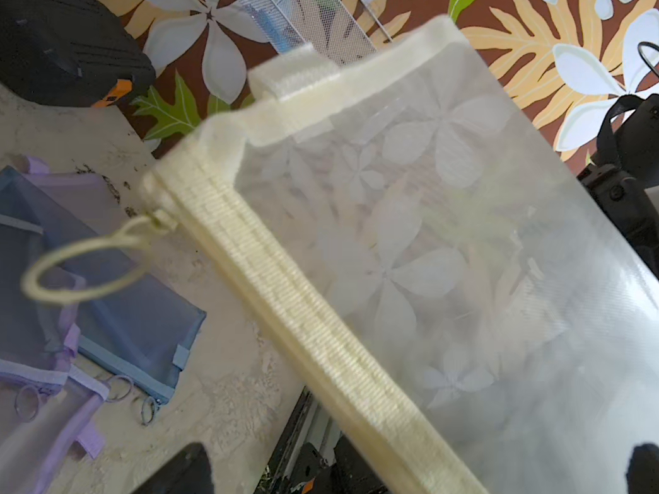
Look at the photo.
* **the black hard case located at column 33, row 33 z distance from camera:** 53.5 cm.
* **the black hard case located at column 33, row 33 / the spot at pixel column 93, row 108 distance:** 14.8 cm.
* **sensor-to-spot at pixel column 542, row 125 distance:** 65.9 cm.
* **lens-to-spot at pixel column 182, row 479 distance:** 9.3 cm.
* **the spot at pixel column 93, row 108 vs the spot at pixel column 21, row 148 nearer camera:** The spot at pixel column 21, row 148.
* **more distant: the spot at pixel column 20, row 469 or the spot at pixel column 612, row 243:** The spot at pixel column 20, row 469.
